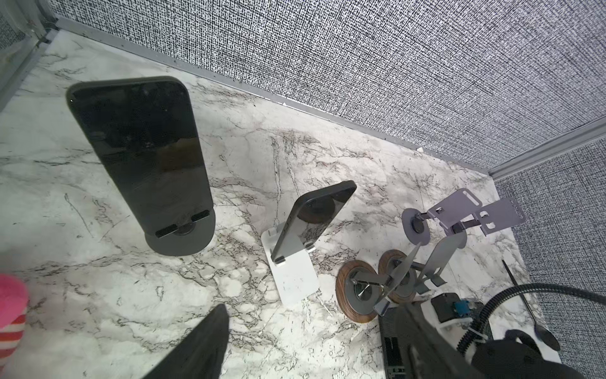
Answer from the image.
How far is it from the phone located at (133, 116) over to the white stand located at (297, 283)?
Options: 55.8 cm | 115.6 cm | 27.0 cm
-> 27.0 cm
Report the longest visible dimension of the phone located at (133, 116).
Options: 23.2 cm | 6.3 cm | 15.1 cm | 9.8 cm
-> 15.1 cm
